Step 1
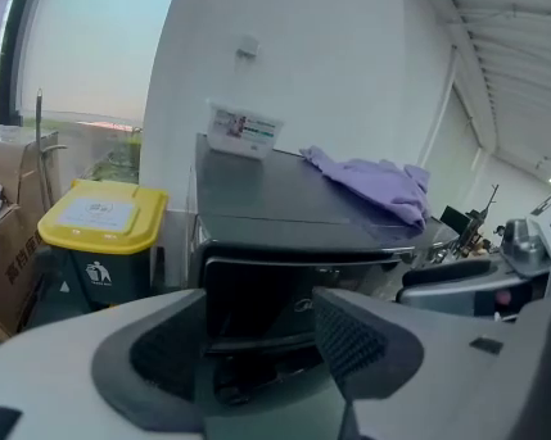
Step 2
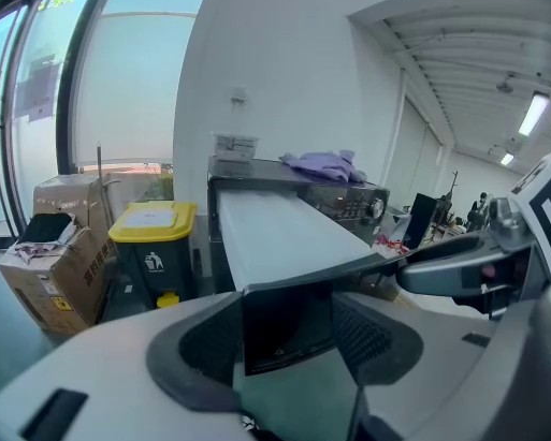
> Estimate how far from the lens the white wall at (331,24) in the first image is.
Approx. 688 millimeters.
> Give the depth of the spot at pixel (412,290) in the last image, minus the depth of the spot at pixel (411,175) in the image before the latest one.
-229 millimeters.
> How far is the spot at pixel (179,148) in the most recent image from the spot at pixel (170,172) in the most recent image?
Approx. 375 millimeters.
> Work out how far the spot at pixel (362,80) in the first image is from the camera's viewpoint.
Approx. 946 millimeters.
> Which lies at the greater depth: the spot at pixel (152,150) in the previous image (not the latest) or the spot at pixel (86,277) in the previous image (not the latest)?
The spot at pixel (152,150) in the previous image (not the latest).
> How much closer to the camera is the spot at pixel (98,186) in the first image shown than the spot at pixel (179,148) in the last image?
285 millimeters.
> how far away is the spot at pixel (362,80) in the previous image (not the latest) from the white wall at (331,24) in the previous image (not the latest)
Approx. 379 millimeters.
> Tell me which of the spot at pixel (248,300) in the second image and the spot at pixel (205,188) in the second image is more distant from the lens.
The spot at pixel (205,188) in the second image.
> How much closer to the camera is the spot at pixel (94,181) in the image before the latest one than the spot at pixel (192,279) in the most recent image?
269 millimeters.
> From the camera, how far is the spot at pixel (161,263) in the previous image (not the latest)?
Approx. 954 millimeters.
